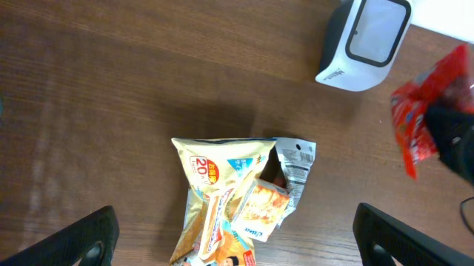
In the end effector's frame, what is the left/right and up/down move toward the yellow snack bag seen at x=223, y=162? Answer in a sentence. You'd move 17 mm left and 84 mm down.
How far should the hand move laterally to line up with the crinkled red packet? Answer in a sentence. I'd say 254 mm right.
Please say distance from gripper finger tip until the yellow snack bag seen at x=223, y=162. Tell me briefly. 190 mm away.
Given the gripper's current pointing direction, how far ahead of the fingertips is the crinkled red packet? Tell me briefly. About 222 mm, forward only.
